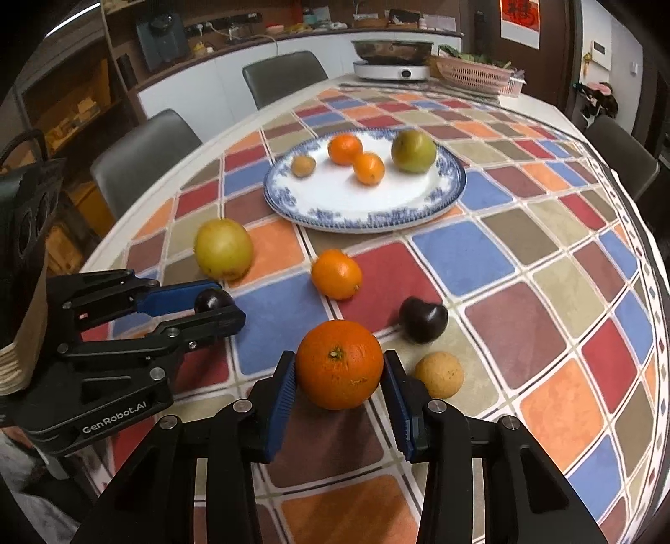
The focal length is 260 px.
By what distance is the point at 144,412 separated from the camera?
2.62 inches

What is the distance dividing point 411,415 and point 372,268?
5.09 inches

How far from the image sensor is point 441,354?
0.13 meters

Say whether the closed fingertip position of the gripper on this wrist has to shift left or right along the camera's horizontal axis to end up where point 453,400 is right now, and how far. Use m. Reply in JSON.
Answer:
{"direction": "right", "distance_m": 0.066}

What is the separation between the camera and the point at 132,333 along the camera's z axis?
0.599 ft

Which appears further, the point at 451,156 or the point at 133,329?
the point at 451,156

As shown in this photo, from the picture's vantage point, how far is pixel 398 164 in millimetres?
243

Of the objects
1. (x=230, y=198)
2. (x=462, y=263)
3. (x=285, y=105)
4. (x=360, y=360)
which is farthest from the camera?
(x=285, y=105)

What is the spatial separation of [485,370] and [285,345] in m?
0.13

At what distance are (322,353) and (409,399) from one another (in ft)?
0.13

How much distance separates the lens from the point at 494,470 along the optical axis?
5.3 centimetres

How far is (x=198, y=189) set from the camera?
1.008 feet

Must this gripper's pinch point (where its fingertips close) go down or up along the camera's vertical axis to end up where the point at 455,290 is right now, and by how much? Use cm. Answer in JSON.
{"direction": "up", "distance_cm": 3.5}

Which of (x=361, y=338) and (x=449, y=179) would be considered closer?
(x=361, y=338)

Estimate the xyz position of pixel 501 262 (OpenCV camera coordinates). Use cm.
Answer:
(13.2, -2.1, 17.9)

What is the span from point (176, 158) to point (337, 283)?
830 millimetres

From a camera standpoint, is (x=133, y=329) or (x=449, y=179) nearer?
(x=133, y=329)

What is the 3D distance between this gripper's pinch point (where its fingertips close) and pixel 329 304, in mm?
55

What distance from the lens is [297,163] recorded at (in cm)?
25.8

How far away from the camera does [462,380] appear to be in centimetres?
12.0

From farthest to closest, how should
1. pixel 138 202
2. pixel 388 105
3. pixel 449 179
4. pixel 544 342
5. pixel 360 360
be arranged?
pixel 388 105
pixel 138 202
pixel 449 179
pixel 544 342
pixel 360 360

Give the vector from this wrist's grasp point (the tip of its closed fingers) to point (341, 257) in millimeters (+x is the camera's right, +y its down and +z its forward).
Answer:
(0, -56, 35)

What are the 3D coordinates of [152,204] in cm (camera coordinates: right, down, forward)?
(-29.8, -13.6, 31.9)

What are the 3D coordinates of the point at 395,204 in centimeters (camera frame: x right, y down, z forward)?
(5.2, -7.6, 22.3)

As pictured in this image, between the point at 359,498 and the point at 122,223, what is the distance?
19.10 inches

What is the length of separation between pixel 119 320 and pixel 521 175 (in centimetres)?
49.8

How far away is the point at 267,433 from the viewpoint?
0.07 metres
